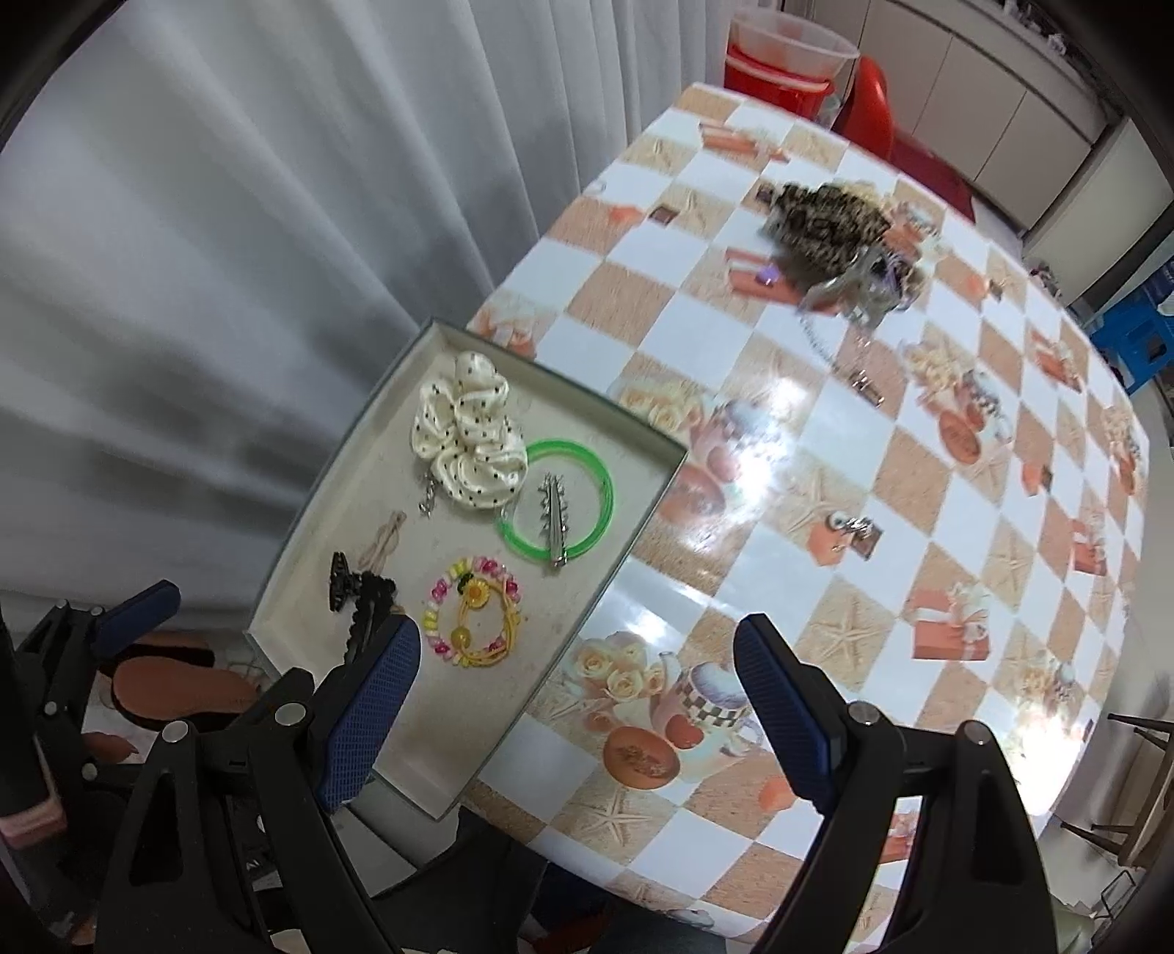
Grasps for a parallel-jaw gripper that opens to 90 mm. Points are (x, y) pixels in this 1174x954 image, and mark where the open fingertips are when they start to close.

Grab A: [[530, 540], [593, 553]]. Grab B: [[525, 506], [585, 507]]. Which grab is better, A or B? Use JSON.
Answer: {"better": "A", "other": "blocked"}

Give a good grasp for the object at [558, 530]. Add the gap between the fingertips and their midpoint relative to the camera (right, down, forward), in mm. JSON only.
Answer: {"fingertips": [[535, 525], [583, 511]], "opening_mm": 33, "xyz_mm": [-10, 12, 290]}

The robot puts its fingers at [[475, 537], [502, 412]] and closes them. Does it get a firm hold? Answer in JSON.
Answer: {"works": false, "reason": "finger_hits_object"}

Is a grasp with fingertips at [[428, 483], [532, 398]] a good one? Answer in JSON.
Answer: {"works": true}

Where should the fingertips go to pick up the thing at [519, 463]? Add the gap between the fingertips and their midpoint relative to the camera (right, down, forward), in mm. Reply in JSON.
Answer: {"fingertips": [[431, 489], [526, 389]], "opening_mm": 90, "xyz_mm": [-62, -40, 285]}

